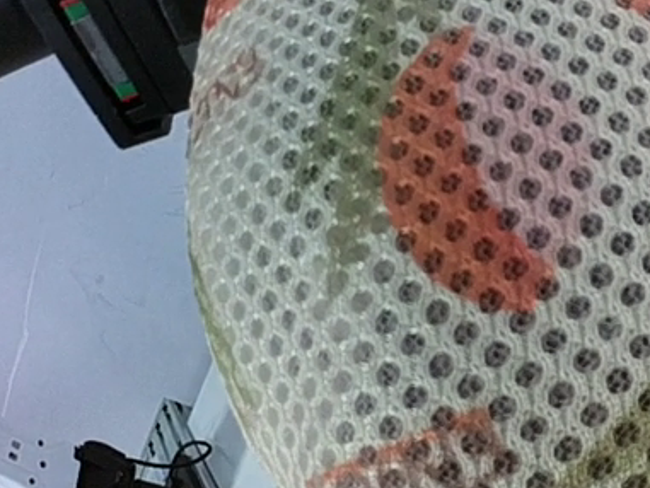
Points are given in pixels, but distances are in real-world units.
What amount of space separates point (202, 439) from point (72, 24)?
595 millimetres

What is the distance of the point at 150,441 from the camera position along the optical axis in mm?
715

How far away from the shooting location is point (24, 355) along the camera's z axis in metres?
0.633

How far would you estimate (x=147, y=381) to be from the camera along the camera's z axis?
69.9 centimetres

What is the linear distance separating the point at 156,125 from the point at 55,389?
0.630 metres

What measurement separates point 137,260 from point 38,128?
19.0cm

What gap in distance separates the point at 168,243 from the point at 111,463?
274 mm

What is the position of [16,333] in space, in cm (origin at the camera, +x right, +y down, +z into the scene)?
(-36.4, 11.1, 62.5)

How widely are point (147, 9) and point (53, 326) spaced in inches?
24.52

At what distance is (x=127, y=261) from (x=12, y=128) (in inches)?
7.99

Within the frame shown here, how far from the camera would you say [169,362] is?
2.316 ft

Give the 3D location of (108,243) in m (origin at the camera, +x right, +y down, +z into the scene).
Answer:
(-0.253, 0.003, 0.654)

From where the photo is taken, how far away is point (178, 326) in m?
0.702

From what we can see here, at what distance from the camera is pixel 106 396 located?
2.241 feet

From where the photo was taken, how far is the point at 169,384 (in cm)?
71.1

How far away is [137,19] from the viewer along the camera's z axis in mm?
110

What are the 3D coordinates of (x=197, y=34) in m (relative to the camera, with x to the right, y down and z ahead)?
(-0.028, -0.043, 0.117)

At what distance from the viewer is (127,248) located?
26.09 inches
